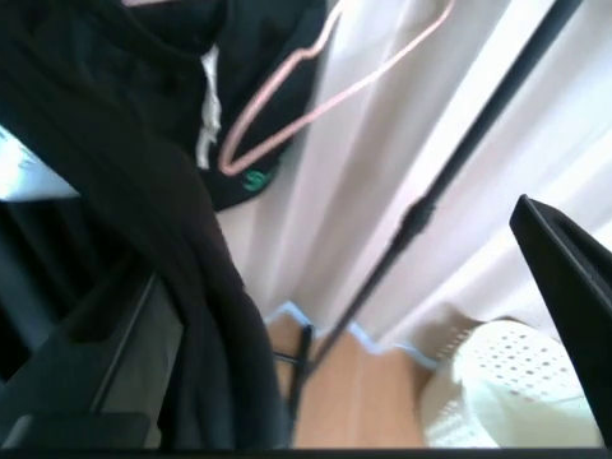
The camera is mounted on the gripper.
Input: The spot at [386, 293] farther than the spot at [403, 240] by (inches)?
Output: 23.4 in.
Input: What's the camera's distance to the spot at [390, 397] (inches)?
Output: 48.1 in.
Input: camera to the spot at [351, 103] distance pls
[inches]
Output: 26.5 in.
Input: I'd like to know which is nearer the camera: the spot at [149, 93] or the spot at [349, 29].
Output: The spot at [149, 93].
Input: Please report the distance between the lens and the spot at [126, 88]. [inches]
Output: 16.7 in.
